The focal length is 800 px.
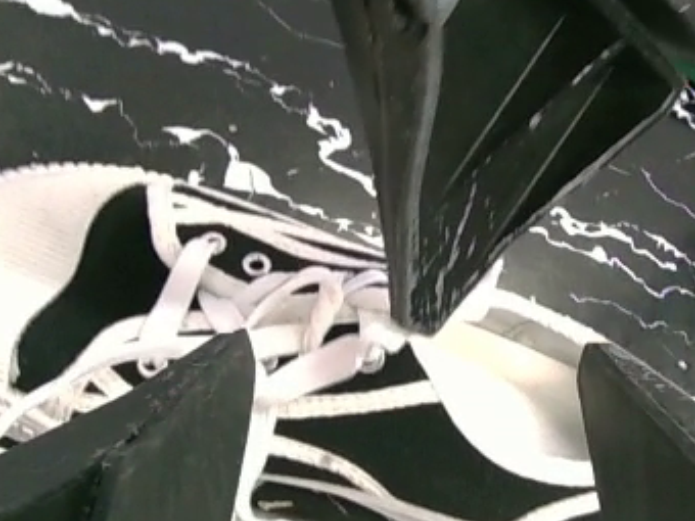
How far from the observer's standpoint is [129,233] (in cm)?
25.3

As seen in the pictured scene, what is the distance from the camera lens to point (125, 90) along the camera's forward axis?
12.58 inches

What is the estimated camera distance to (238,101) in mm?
330

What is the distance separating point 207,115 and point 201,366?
215 millimetres

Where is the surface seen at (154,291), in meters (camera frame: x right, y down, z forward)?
(-0.056, 0.009, 0.242)

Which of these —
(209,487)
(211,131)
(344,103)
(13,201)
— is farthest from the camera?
(344,103)

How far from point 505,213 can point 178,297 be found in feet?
0.340

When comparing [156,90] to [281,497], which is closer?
[281,497]

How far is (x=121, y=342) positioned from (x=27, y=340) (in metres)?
0.028

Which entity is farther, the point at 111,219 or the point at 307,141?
the point at 307,141

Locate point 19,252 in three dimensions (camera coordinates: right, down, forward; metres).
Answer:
(-0.095, -0.002, 0.244)

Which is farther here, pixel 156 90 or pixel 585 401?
pixel 156 90

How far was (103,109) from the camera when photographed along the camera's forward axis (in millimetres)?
313

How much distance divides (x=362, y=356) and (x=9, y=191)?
12.3cm

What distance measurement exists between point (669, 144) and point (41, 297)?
0.297 meters

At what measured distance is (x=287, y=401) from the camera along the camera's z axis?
0.215m

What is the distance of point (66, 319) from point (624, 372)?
0.555 feet

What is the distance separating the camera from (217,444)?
0.412 ft

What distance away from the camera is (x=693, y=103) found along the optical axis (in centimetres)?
40.2

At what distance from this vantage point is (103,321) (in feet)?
0.778

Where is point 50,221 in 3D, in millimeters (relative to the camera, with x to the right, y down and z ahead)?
(-89, -12, 251)

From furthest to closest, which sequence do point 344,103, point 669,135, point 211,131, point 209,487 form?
point 669,135
point 344,103
point 211,131
point 209,487

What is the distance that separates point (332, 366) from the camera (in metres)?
0.212
